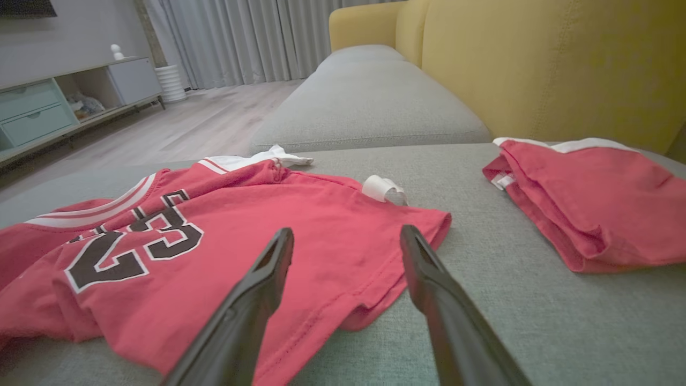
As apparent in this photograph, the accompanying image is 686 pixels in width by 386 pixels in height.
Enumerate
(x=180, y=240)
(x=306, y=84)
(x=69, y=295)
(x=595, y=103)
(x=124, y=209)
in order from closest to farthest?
(x=69, y=295) < (x=180, y=240) < (x=124, y=209) < (x=595, y=103) < (x=306, y=84)

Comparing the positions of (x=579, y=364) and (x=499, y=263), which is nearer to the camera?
(x=579, y=364)

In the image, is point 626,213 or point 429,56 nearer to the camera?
point 626,213

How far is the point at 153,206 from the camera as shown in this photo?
24.3 centimetres

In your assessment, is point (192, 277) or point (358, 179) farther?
point (358, 179)

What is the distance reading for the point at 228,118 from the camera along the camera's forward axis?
2.066m

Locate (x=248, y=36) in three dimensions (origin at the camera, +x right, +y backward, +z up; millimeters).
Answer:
(-1126, -3113, 2130)

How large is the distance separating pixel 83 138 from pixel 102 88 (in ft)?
1.443

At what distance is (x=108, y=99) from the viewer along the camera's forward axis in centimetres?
212.8

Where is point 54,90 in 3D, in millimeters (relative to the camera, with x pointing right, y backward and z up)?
(-1877, -1617, 813)

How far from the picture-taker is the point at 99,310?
156 millimetres

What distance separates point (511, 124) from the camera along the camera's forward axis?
52.5 centimetres

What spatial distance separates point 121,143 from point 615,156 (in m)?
2.497

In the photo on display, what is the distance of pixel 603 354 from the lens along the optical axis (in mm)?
136

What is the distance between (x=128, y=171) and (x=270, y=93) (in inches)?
104.28

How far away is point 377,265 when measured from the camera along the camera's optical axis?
0.622 feet

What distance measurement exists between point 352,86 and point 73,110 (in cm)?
232.1

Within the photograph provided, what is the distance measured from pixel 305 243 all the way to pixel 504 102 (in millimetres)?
555

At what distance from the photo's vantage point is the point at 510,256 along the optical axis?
192 mm

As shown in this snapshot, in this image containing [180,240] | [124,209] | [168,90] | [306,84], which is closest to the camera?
[180,240]

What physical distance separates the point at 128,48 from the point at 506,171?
3.603 metres

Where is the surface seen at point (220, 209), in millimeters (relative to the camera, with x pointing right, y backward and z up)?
(-117, -250, 5)

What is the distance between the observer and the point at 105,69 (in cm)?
199.5
